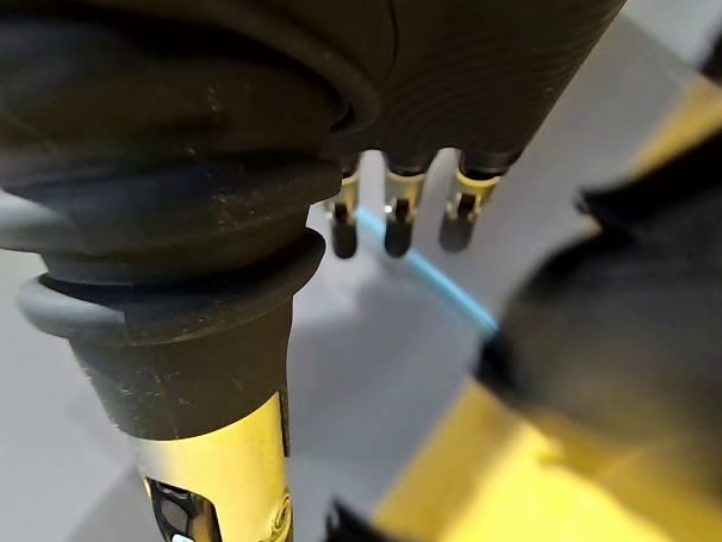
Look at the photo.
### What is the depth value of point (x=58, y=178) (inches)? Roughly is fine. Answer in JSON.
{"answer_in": 2}

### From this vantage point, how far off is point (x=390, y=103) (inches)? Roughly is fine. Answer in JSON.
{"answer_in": 3}

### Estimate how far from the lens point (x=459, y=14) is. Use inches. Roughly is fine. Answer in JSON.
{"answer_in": 2}

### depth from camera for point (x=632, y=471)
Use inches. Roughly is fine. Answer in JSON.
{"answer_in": 7}

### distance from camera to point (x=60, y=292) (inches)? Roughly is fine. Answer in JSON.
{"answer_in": 2}

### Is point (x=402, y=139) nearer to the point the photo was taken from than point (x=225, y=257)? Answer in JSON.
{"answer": false}

